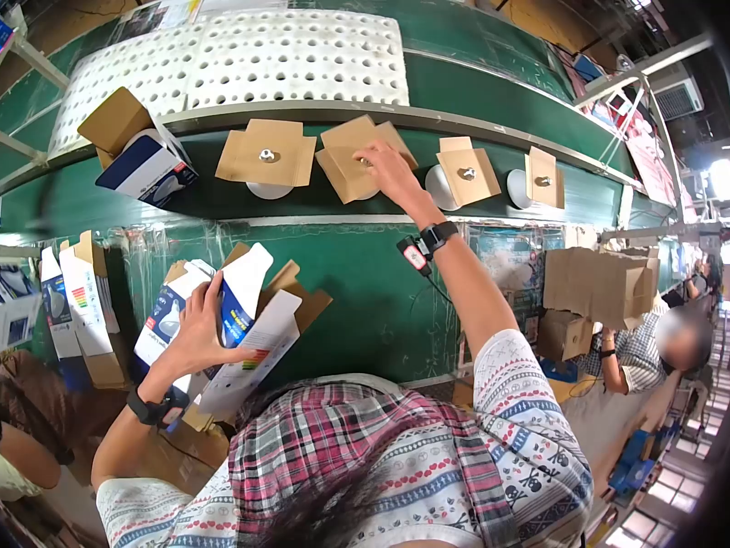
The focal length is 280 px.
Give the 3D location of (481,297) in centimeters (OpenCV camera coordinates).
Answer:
(15.5, 3.1, 35.1)

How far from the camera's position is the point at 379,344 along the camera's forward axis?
631mm

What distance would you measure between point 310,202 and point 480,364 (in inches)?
20.04

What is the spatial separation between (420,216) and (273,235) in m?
0.312

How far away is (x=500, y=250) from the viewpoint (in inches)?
27.21

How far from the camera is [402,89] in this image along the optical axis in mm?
576

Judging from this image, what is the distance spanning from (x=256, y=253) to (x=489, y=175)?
51.8 cm

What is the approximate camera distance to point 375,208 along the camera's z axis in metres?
0.623

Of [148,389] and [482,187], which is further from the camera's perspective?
[482,187]

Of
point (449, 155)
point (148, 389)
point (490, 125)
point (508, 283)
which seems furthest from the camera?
point (508, 283)

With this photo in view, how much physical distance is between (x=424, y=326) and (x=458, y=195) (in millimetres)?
309

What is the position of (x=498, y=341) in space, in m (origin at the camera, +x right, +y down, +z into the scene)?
(0.157, 0.080, 0.296)

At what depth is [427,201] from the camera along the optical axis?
0.414 meters

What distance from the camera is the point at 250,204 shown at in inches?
25.02

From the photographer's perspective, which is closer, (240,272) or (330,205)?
(240,272)

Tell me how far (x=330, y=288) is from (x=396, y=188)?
27.3cm

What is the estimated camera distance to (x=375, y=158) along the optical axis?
1.437 ft

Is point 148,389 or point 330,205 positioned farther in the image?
point 330,205

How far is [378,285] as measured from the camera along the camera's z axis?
0.620m

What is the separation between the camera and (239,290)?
0.348 m

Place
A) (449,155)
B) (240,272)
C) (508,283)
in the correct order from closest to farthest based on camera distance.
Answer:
(240,272), (449,155), (508,283)

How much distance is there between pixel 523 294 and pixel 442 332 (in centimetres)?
28.2

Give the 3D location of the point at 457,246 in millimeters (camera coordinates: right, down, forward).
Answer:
(132, -38, 386)
